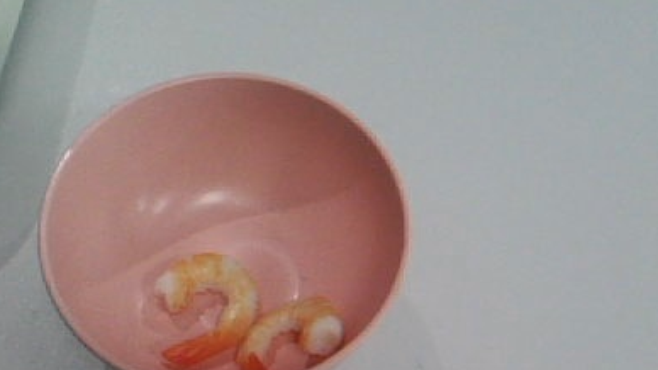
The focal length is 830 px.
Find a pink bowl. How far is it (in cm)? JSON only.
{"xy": [243, 167], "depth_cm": 35.5}
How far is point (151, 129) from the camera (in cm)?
33.5
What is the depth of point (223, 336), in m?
0.33
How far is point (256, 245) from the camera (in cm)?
35.4
